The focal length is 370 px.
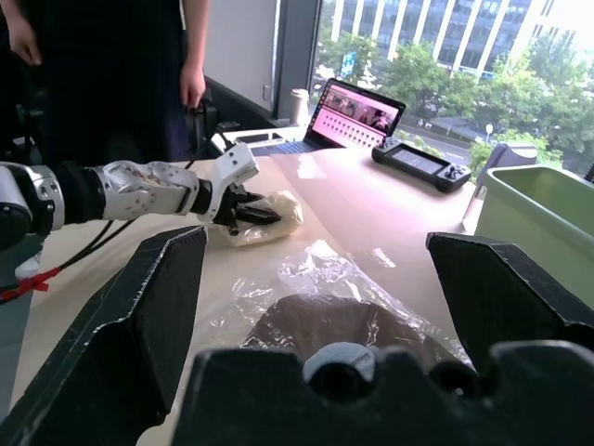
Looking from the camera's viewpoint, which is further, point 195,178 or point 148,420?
point 195,178

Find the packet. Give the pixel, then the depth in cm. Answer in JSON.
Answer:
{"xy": [288, 212], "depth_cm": 49.9}

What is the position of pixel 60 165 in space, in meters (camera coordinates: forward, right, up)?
(0.342, -0.219, 0.053)

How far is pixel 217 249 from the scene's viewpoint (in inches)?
18.78

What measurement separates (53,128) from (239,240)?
718 millimetres

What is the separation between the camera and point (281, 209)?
0.499 metres

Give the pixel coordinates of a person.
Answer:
(110, 74)

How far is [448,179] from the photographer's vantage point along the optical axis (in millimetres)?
641

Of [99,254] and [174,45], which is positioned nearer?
[99,254]

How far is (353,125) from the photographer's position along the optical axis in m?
0.962

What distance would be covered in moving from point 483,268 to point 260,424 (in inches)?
2.25

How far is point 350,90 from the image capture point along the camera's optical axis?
3.184 ft

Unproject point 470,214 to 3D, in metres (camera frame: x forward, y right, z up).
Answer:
(0.538, 0.258, 0.012)

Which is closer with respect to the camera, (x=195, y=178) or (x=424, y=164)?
(x=195, y=178)

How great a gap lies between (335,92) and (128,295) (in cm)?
103.5

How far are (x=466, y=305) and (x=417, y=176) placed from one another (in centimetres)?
65.7

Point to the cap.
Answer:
[344, 325]

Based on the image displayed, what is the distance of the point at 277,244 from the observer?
0.495m

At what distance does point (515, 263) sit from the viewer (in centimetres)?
7.0

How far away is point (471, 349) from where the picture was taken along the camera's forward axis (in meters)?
0.081
